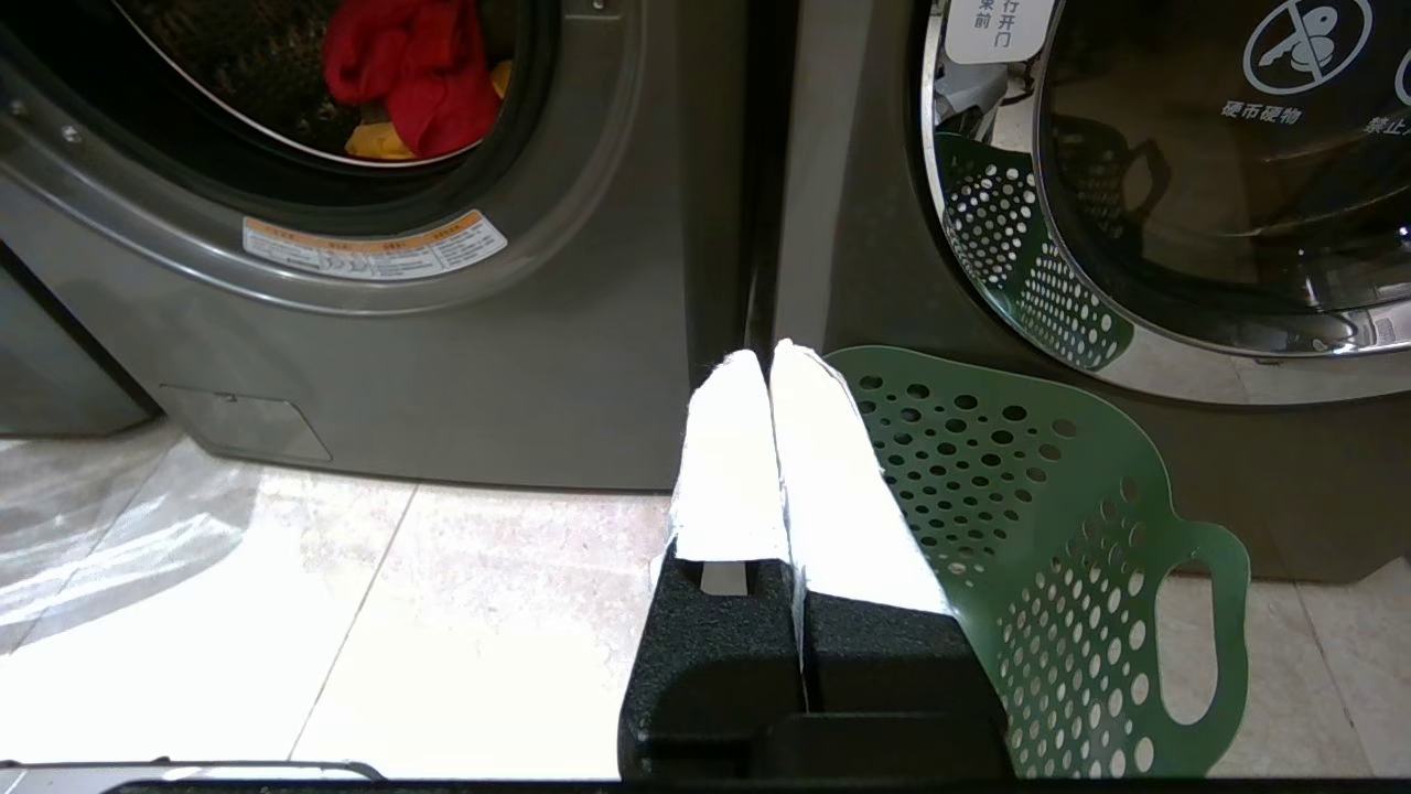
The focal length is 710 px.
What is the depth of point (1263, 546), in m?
0.71
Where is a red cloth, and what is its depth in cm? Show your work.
Location: (404, 51)
Edge pixels: (325, 78), (489, 78)
Size in pixels = 489 - 325 = 164 px
Physical size: about 15.1 cm
Depth = focal length * physical size / size in pixels = 710 * 15.1 / 164 = 65.4 cm
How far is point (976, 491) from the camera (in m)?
0.66
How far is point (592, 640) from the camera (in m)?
0.74
